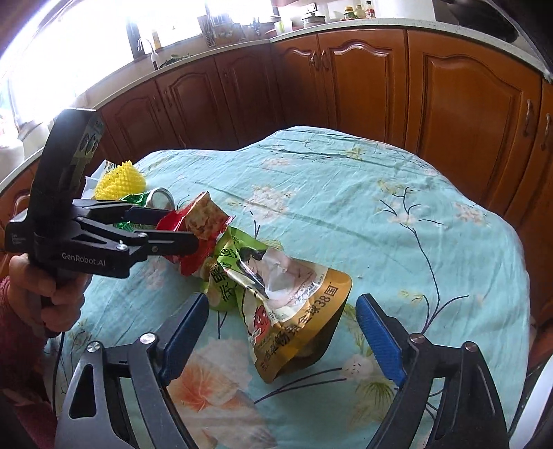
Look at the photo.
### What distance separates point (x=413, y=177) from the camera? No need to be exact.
31 cm

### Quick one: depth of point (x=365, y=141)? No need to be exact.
42 cm

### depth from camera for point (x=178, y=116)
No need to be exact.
98 cm

